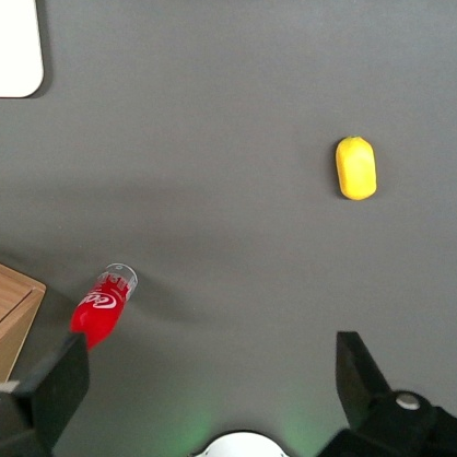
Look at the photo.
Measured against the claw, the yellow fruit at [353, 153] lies right.
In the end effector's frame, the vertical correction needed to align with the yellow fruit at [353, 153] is 2 inches up.
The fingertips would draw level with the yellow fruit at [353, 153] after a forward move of 15 inches.
